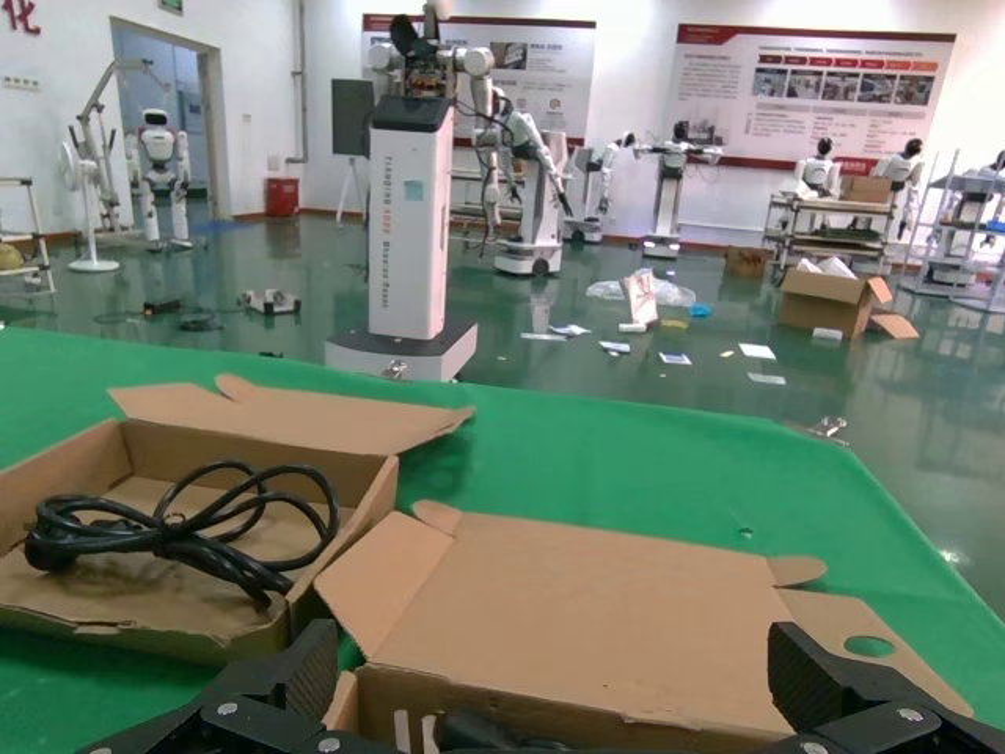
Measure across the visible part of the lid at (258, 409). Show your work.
Real size: about 31.3 cm
Opposite edges: (112, 390), (445, 435)
Apparent size = sqrt((445 - 112)^2 + (435 - 390)^2) = 336 px
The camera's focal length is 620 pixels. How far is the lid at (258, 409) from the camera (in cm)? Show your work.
Depth = focal length * real size / apparent size = 620 * 31.3 / 336 = 57.8 cm
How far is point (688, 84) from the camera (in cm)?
630.8
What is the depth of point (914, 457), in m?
2.56
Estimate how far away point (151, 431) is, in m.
0.52
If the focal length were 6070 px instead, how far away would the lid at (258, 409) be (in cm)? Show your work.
Depth = focal length * real size / apparent size = 6070 * 31.3 / 336 = 565.4 cm
